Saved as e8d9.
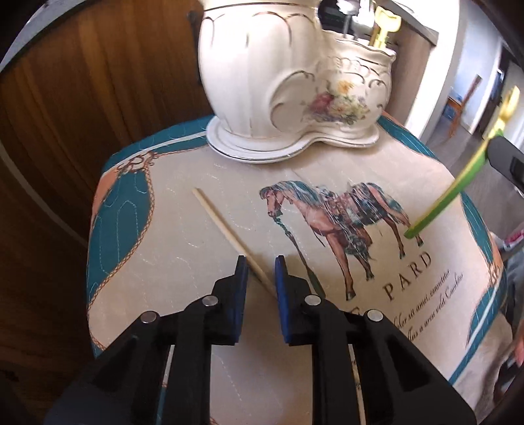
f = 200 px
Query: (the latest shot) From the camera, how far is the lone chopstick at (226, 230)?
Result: Its depth is about 14.1cm.
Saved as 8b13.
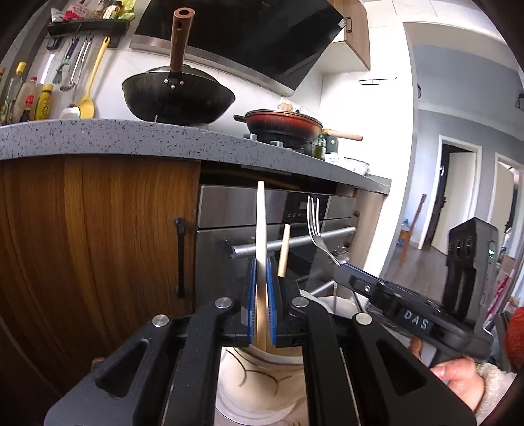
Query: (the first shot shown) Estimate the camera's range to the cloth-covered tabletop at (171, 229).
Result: Maybe 14.1cm.
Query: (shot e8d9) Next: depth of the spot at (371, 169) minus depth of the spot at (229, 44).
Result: 9.5cm more distance.
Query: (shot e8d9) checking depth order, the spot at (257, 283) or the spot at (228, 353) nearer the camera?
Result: The nearer one is the spot at (228, 353).
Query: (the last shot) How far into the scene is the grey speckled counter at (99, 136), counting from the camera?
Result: The grey speckled counter at (99, 136) sits about 16.9cm away.
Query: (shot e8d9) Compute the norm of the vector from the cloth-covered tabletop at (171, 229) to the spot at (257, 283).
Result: Around 7.5cm, point to point.
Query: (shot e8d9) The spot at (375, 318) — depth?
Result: 6.2cm.
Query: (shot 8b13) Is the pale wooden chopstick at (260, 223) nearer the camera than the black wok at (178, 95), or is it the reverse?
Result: It's the pale wooden chopstick.
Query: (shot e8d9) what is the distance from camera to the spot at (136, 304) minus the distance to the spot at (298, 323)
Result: That's about 4.0cm.
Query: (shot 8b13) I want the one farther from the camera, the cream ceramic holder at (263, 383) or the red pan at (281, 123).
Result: The red pan sits farther back.
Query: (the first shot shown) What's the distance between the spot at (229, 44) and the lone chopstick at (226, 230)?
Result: Just about 12.3cm.
